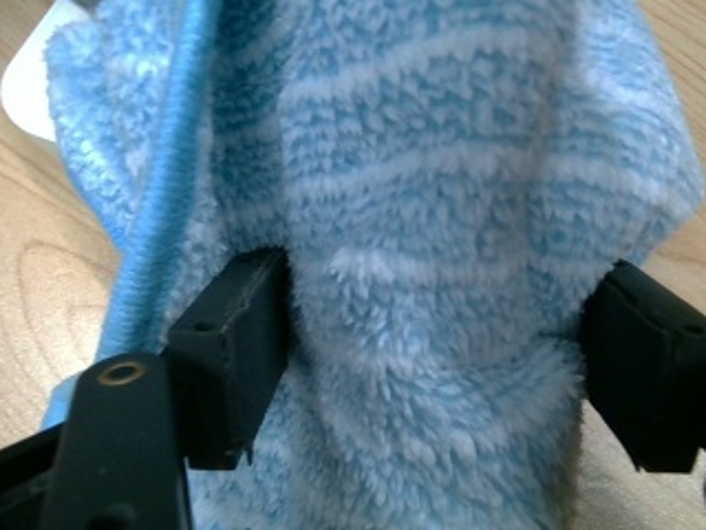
Camera distance of the blue cloth at pixel 437,166?
Maybe 6.8 cm.
The surface at 618,171 vs the surface at 135,462: is the first one nearer the camera? True or false?
False.
Distance of the surface at 140,153 from the lens?
8.8 cm, roughly.
Is the surface at 420,235 more distant from the camera than 3.7 cm? True or false?
True.
how far away is the surface at 565,327 from the camera in this shot
The camera is 8.1 cm from the surface at 565,327.
From the camera, how far is the surface at 111,162?
About 9.5 cm from the camera.
